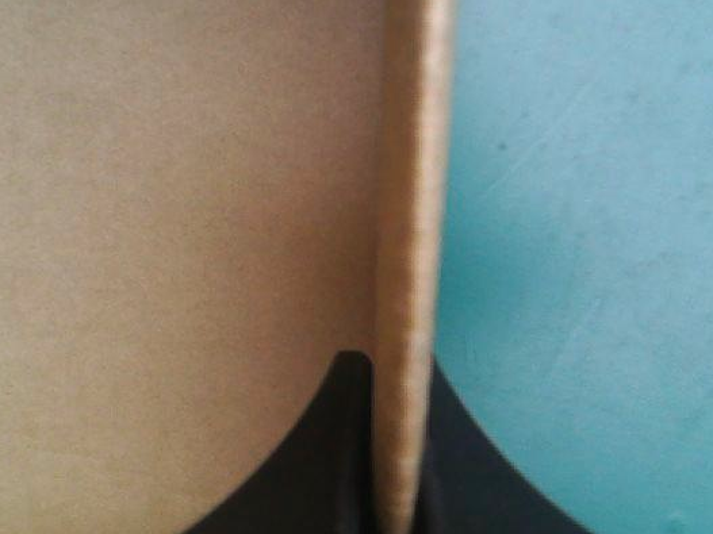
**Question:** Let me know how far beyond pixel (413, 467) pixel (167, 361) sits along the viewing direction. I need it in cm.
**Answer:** 8.9 centimeters

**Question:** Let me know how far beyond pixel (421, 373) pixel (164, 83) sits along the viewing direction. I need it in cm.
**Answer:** 4.8 centimeters

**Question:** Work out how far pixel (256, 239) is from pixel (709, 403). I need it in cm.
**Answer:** 12.5 centimeters

